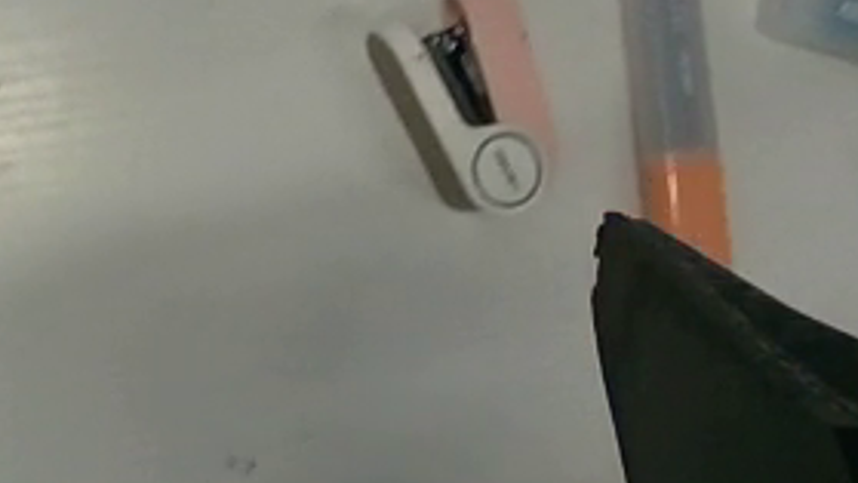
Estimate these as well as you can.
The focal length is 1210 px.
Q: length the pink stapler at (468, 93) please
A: My estimate is 5.6cm.
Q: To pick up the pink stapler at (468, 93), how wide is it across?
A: About 4.0cm across.
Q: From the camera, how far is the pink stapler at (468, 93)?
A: 34.4cm, roughly.
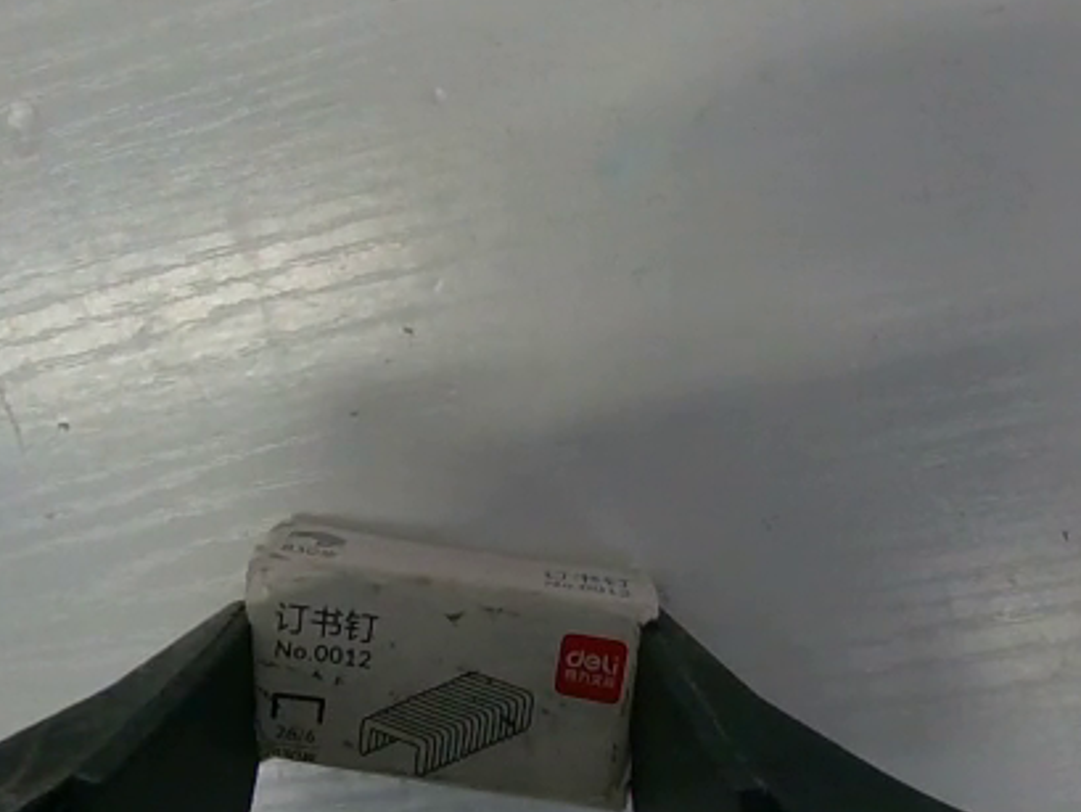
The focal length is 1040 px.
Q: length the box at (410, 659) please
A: My estimate is 4.9cm.
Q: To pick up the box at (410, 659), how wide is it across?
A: About 3.0cm across.
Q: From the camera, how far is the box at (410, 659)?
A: 13.4cm, roughly.
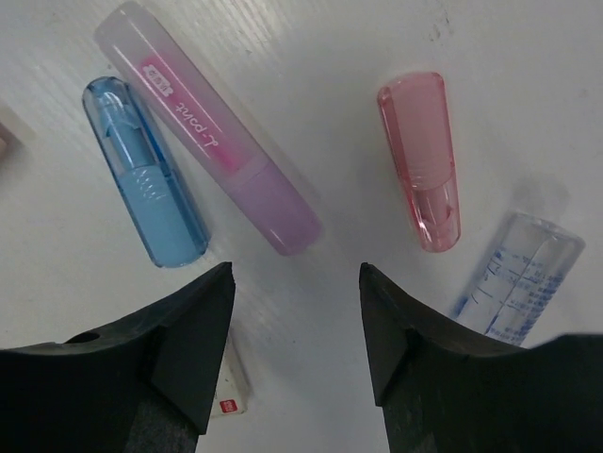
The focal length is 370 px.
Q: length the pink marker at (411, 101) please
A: My estimate is 8.5cm.
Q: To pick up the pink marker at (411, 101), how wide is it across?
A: About 2.5cm across.
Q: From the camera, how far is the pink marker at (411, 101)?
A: 15.1cm, roughly.
